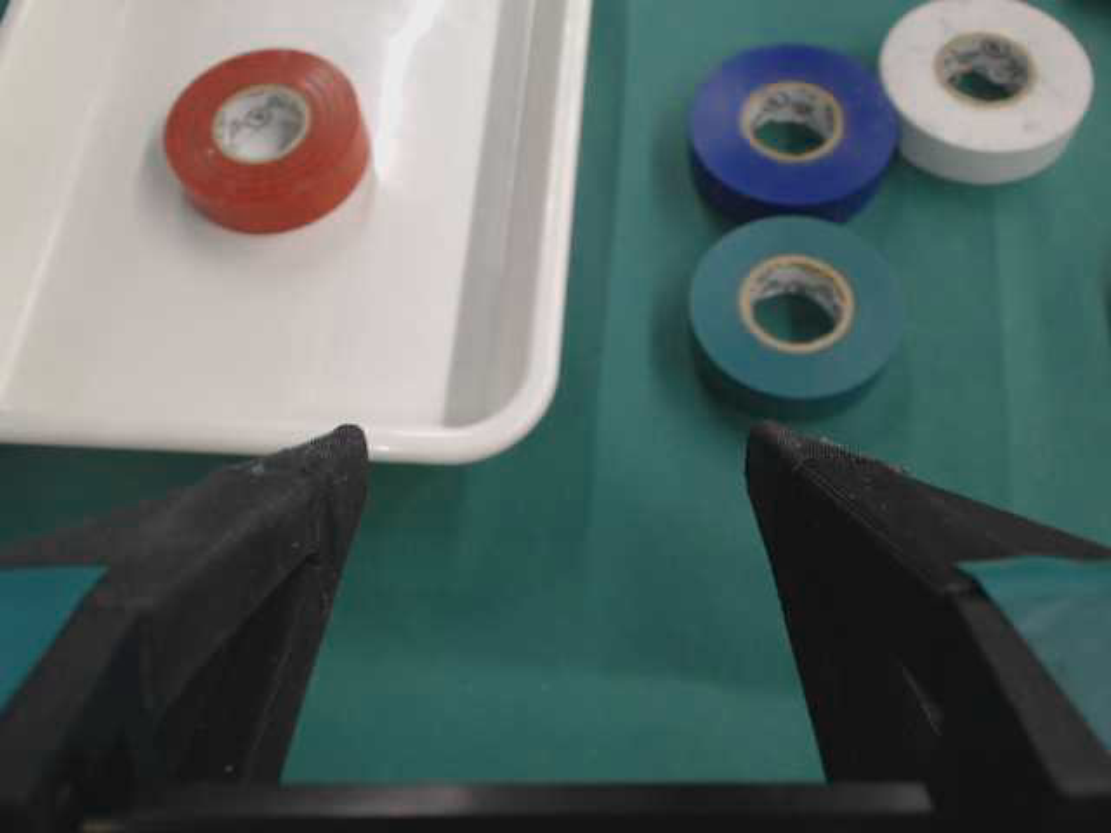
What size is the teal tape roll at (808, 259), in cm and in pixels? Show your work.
Actual size: about 7.0 cm
Edges: (693, 325), (899, 294)
Apparent size = sqrt((899 - 693)^2 + (325 - 294)^2) = 208 px
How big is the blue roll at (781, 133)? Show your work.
Actual size: about 7.5 cm
Edges: (690, 133), (898, 133)
Apparent size = 898 - 690 = 208 px
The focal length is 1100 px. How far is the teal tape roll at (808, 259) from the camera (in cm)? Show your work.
Depth = focal length * actual size / apparent size = 1100 * 7.0 / 208 = 37.0 cm
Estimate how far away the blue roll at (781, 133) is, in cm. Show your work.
Depth = focal length * actual size / apparent size = 1100 * 7.5 / 208 = 39.7 cm
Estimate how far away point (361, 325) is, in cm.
39.8
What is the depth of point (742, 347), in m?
0.37
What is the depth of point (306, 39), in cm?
46.2
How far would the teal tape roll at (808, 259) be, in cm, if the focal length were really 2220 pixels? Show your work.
Depth = focal length * actual size / apparent size = 2220 * 7.0 / 208 = 74.7 cm
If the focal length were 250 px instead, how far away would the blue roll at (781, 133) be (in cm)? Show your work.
Depth = focal length * actual size / apparent size = 250 * 7.5 / 208 = 9.0 cm
